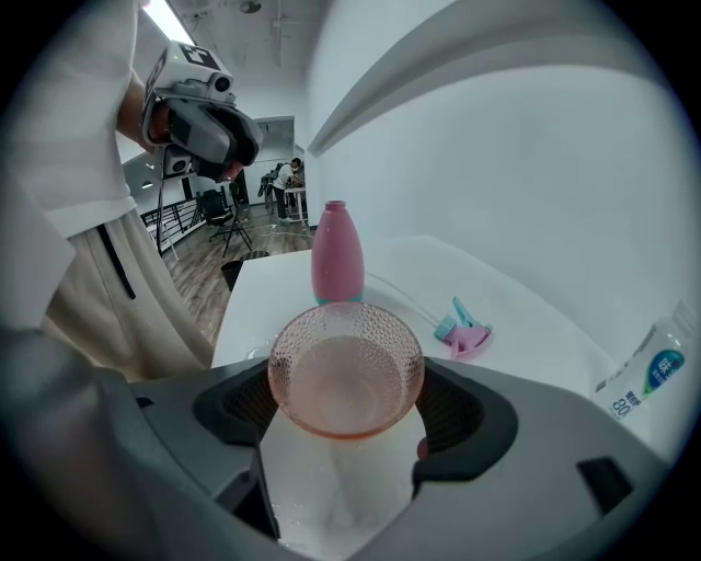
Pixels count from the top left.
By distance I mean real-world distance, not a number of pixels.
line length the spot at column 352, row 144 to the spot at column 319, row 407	1.589m
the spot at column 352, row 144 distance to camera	1.153m
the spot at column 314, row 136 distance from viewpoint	1.674m
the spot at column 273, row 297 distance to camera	0.277m
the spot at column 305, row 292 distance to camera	0.293m
